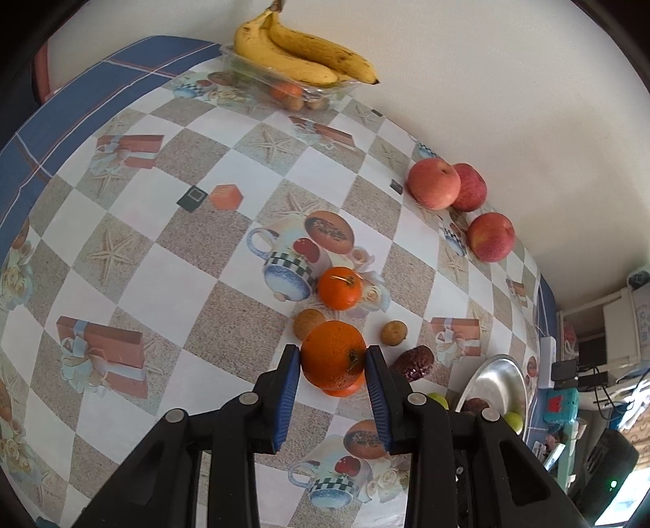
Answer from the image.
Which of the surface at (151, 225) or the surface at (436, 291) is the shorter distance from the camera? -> The surface at (151, 225).
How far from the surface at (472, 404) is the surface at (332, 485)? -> About 18.2 cm.
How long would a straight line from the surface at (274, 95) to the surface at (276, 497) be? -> About 44.0 cm.
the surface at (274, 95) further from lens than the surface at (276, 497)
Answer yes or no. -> Yes.
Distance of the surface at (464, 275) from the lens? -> About 30.2 cm.
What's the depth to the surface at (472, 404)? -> About 23.5 cm.
